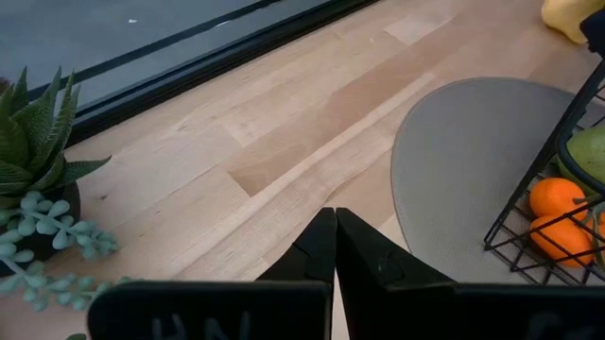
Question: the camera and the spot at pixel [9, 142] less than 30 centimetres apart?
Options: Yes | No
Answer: Yes

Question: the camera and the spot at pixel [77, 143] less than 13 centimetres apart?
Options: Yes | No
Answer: No

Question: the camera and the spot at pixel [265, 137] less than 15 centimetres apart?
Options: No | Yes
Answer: No

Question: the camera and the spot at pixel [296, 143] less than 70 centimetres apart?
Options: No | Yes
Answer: Yes

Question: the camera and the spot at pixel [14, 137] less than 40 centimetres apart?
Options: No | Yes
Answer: Yes

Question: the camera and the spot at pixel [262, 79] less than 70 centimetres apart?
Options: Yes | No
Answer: Yes

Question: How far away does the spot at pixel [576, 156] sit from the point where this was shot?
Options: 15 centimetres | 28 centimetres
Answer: 28 centimetres

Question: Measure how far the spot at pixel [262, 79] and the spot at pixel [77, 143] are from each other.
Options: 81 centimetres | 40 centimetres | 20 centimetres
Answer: 20 centimetres

